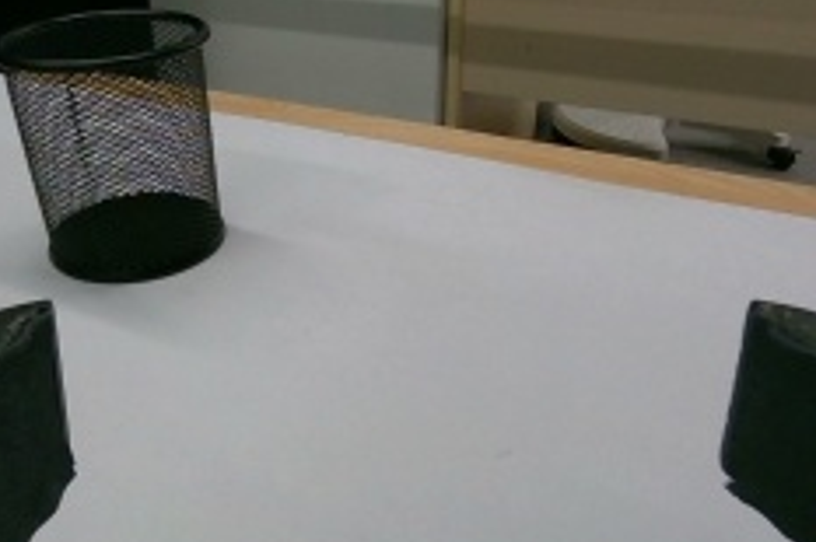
**Question:** What's the biggest dimension of the cup?
(A) 71 mm
(B) 40 mm
(C) 125 mm
(D) 23 mm
**Answer:** C

**Question:** How wide is the cup, so I know how far to open the claw?
(A) 76 mm
(B) 35 mm
(C) 16 mm
**Answer:** A

**Question:** Please tell me the depth of the cup as seen from the camera.
(A) 2416 mm
(B) 578 mm
(C) 282 mm
(D) 1181 mm
**Answer:** C

